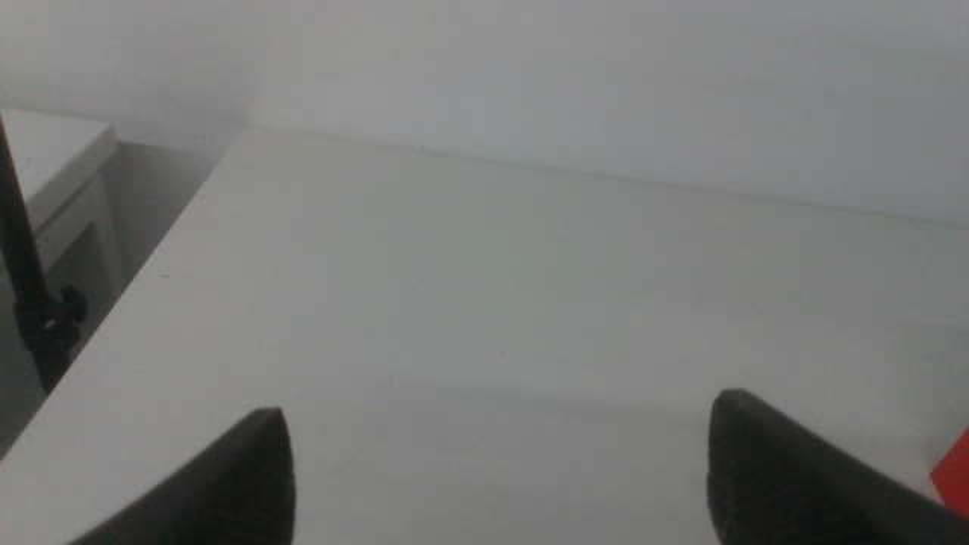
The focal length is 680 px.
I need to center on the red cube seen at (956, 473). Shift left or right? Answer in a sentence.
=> To bring the tool in line with the red cube seen at (956, 473), nudge it right.
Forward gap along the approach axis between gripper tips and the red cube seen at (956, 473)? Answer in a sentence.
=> The fingertips would draw even with the red cube seen at (956, 473) after a forward move of 208 millimeters.
